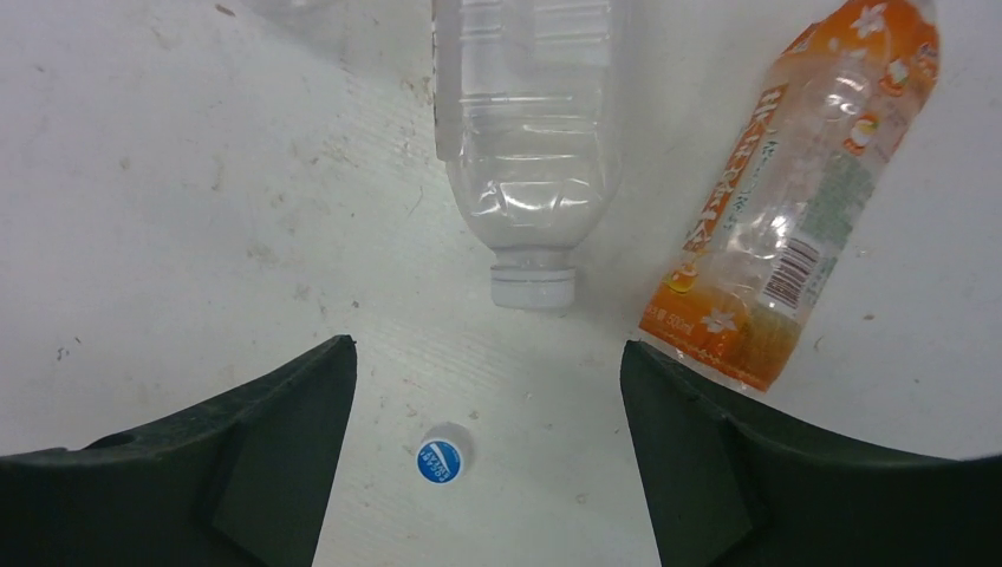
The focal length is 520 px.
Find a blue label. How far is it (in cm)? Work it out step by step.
Position in the image: (440, 463)
Opposite edges: (417, 461), (461, 461)
Size in pixels = 461 - 417 = 44 px
Physical size ~ 2.5 cm
Distance = focal length * physical size / size in pixels = 520 * 2.5 / 44 = 29.5 cm
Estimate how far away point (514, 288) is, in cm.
23.7
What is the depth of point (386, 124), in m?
0.289
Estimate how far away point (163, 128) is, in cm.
30.3
